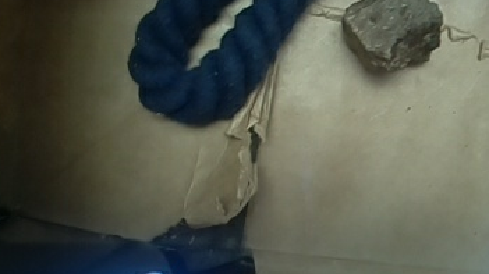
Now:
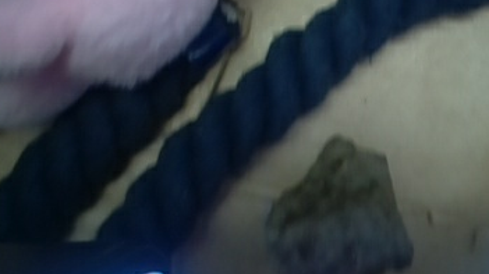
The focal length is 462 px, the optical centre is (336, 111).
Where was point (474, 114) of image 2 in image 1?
out of view
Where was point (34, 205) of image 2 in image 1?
[189, 6]
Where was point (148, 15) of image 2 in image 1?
out of view
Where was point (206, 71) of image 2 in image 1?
out of view
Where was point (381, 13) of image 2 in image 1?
out of view
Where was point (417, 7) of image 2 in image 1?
out of view
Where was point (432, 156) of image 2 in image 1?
out of view
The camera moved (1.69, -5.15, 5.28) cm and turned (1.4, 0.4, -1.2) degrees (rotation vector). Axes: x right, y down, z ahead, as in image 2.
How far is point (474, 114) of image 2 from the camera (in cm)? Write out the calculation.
Match in image 1: out of view, so can't triangulate
Depth ≈ 11.9 cm
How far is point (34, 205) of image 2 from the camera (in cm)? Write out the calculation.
Match in image 1: (189, 6)
Lens distortion: too large to triangulate
Depth ≈ 9.5 cm
